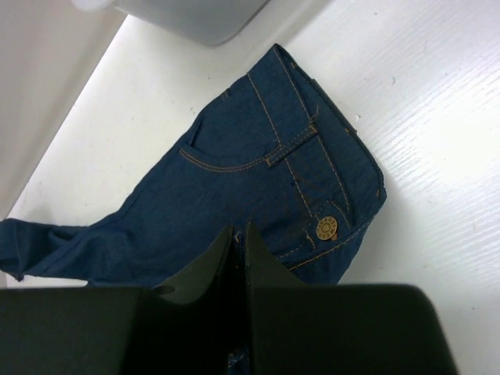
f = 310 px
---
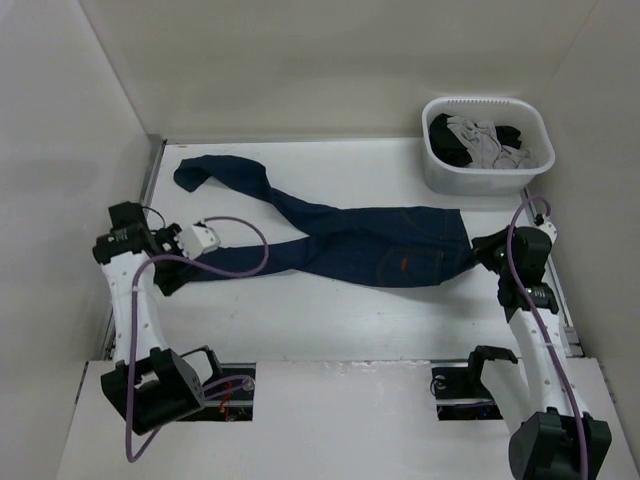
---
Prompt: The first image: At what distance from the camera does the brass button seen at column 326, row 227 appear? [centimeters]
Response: 26.5

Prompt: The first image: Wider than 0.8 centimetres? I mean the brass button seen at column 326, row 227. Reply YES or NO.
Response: YES

